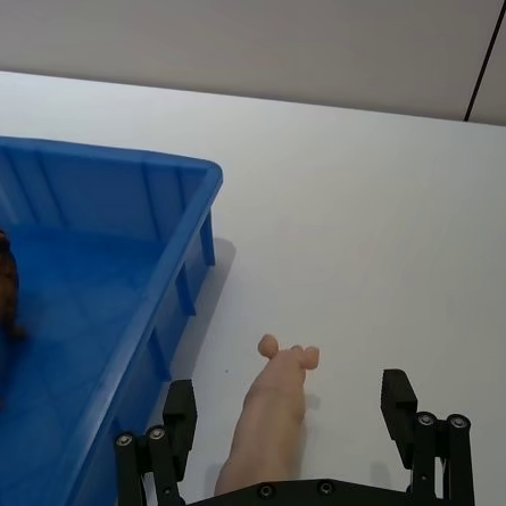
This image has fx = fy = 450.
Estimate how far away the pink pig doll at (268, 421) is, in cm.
20.5
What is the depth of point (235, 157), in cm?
42.4
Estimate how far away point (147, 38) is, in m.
0.497
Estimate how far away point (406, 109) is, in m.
0.496
